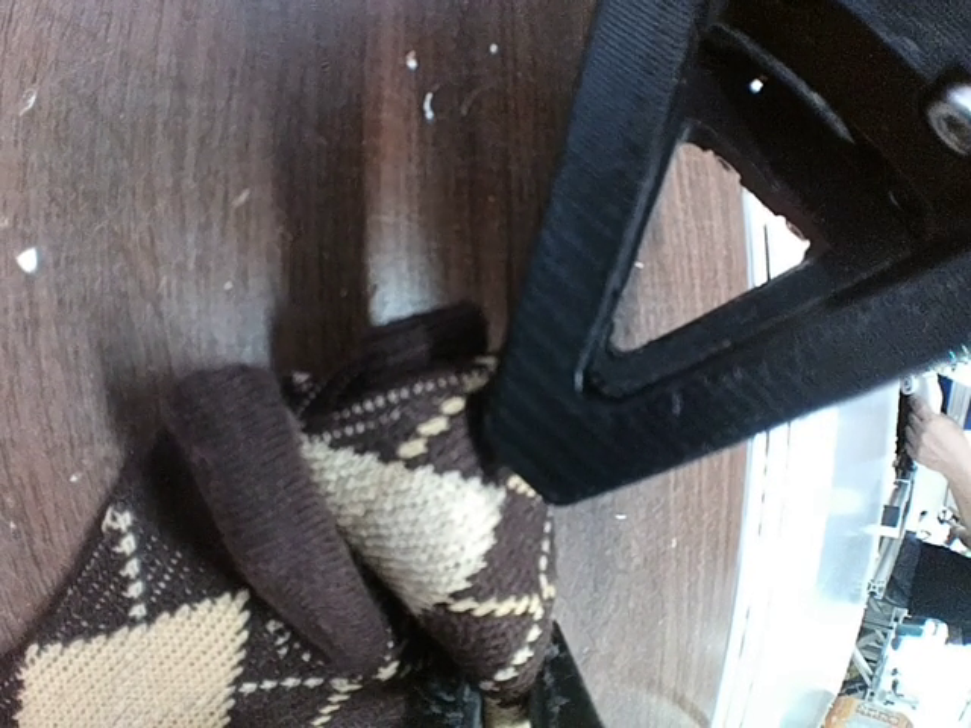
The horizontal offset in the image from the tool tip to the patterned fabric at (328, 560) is 1 inch left.
